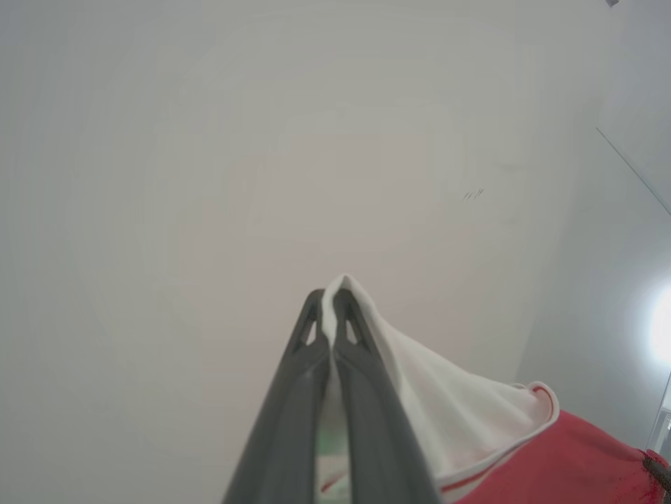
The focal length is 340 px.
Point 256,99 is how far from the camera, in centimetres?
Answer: About 35.5 cm.
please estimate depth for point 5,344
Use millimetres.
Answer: I'd estimate 294 mm.
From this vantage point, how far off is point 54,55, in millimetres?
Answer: The camera is 282 mm from point 54,55.
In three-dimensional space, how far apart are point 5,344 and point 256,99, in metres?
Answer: It comes to 0.328 m.
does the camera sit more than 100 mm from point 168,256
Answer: yes
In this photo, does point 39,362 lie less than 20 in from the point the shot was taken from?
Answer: yes
